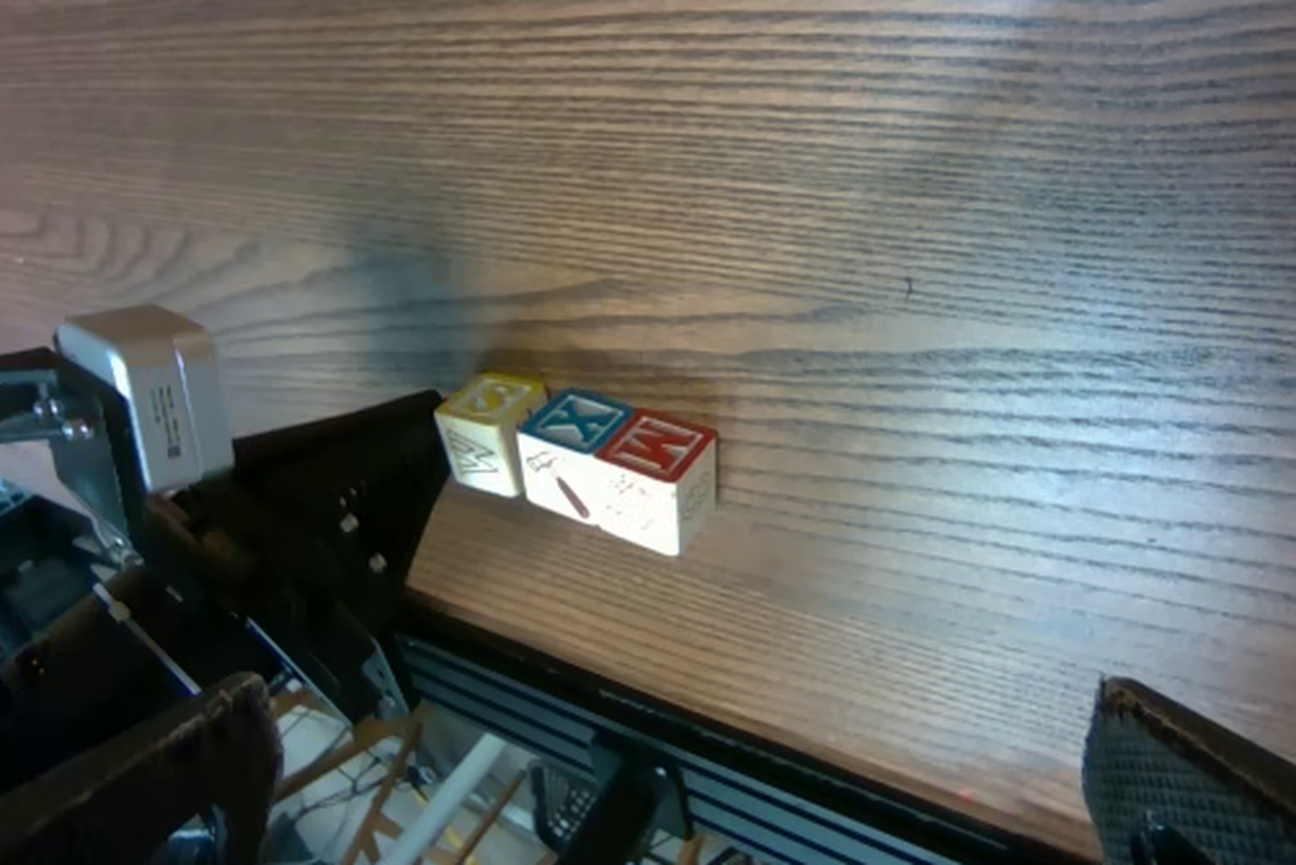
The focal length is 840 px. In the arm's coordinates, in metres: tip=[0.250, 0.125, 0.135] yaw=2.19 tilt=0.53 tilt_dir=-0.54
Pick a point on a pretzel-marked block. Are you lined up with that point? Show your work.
Pretzel-marked block: at (496, 401)
Spot straight below the gripper: (972, 245)
Error right in the image: about -0.142 m
Error up in the image: about -0.084 m
Image right, in the arm's axes = (cos(yaw), sin(yaw)) = (cos(2.19), sin(2.19)) = (-0.580, 0.814)
Image up, in the arm's axes = (-sin(yaw), cos(yaw)) = (-0.814, -0.580)
Move = error right * image right + error up * image up = -0.142 * (-0.580, 0.814) + (-0.084) * (-0.814, -0.580) = (0.151, -0.067) m
Goal = tip + move = (0.250, 0.125) + (0.151, -0.067) = (0.401, 0.058) m
Length of the move = sqrt(0.151^2 + (-0.067)^2) = 0.165 m
Lined up (within 0.02 m)? 0.165 >= 0.02, so no
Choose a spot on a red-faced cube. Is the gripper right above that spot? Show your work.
Red-faced cube: at (659, 458)
Spot straight below the gripper: (972, 245)
Error right in the image: about -0.074 m
Error up in the image: about -0.078 m
Image right, in the arm's axes = (cos(yaw), sin(yaw)) = (cos(2.19), sin(2.19)) = (-0.580, 0.814)
Image up, in the arm's axes = (-sin(yaw), cos(yaw)) = (-0.814, -0.580)
Move = error right * image right + error up * image up = -0.074 * (-0.580, 0.814) + (-0.078) * (-0.814, -0.580) = (0.106, -0.015) m
Goal = tip + move = (0.250, 0.125) + (0.106, -0.015) = (0.356, 0.110) m
Length of the move = sqrt(0.106^2 + (-0.015)^2) = 0.107 m
Lined up (within 0.02 m)? 0.107 >= 0.02, so no
